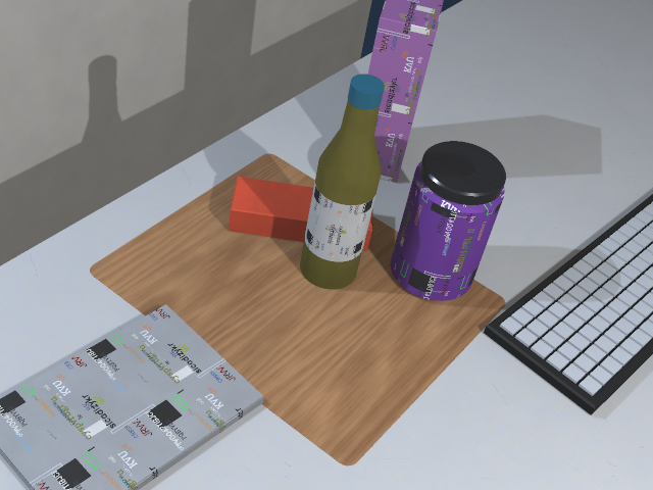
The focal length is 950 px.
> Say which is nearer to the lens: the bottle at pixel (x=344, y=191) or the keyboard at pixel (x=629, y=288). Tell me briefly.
Looks like the bottle.
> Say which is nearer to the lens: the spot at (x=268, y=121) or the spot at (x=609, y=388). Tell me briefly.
Looks like the spot at (x=609, y=388).
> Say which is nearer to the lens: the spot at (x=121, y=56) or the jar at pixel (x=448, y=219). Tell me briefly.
Looks like the jar at pixel (x=448, y=219).
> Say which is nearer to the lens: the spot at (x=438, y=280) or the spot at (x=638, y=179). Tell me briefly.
Looks like the spot at (x=438, y=280).
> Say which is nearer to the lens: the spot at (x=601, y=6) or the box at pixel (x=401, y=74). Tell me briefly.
Looks like the box at pixel (x=401, y=74).
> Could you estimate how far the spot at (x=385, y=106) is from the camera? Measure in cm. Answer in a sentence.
It's about 104 cm away.
